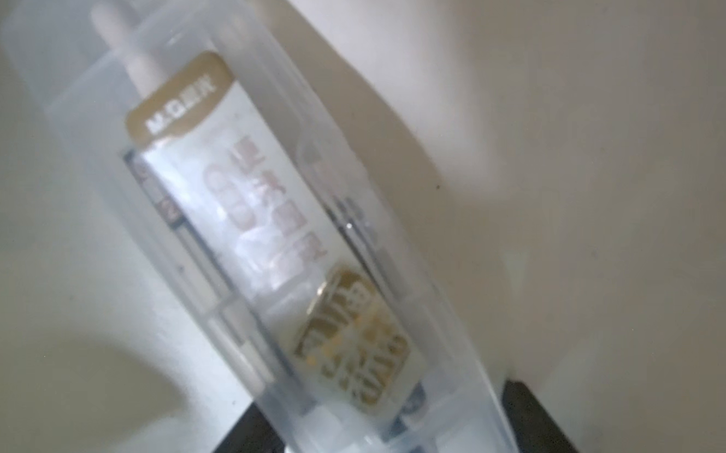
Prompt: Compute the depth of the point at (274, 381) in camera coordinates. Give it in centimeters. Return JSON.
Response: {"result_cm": 7.4}

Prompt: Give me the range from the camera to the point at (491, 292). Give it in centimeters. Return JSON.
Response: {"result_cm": 9.1}

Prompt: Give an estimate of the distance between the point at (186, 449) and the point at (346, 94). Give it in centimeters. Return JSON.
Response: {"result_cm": 9.4}

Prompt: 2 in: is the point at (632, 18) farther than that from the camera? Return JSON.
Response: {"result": true}

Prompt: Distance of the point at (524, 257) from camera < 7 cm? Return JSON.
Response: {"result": false}

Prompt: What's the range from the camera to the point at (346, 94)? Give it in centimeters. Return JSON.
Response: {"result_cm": 8.0}

